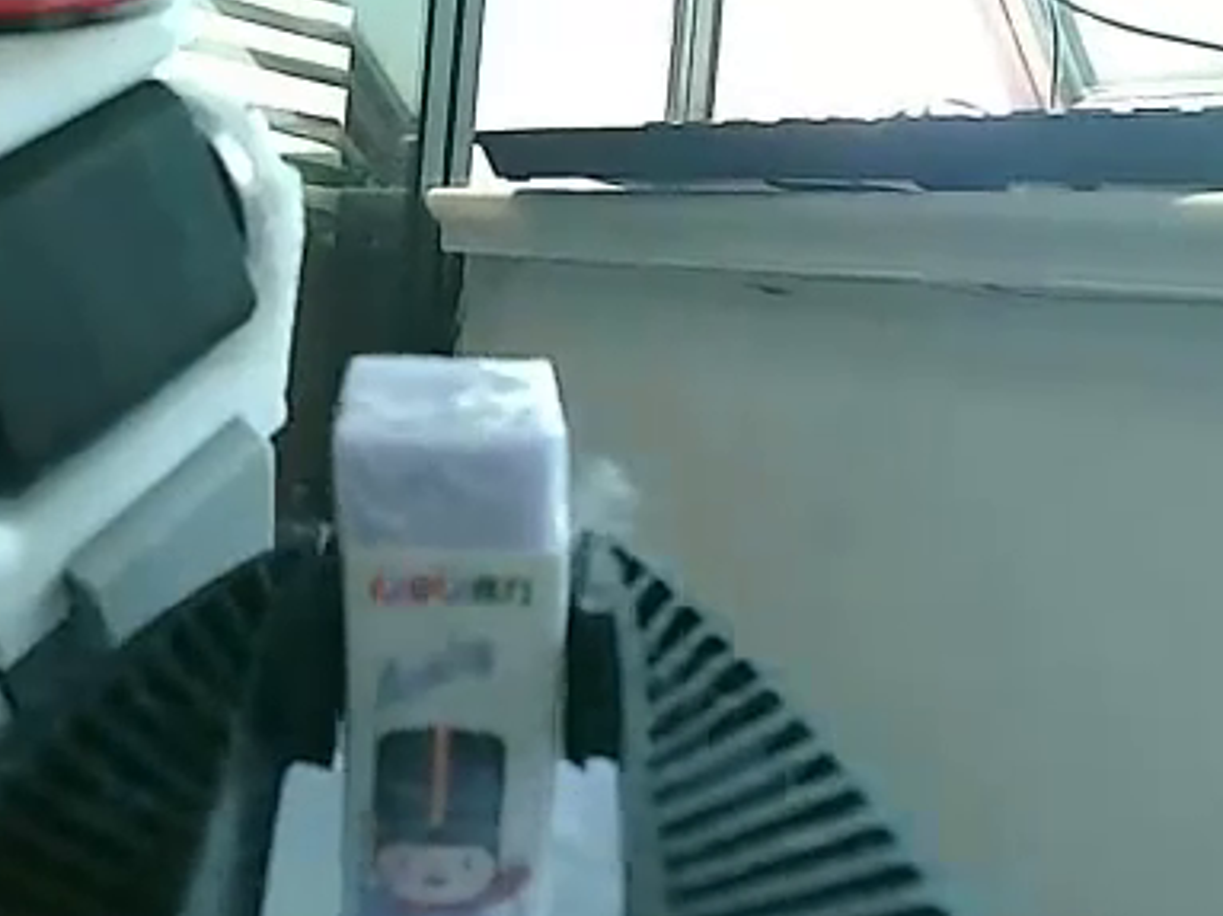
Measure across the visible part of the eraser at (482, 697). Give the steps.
Actual span ≈ 1.8 cm
Opposite edges: (346, 697), (563, 697)
Span in the image = 563 - 346 = 217 px
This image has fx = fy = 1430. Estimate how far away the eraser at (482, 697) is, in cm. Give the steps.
Depth = focal length · actual span / span in the image = 1430 · 1.8 / 217 = 11.9 cm
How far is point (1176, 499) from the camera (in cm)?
44.2
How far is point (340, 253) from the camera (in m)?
0.812
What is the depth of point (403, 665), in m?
0.119
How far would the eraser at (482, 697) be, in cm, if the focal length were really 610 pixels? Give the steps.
Depth = focal length · actual span / span in the image = 610 · 1.8 / 217 = 5.1 cm
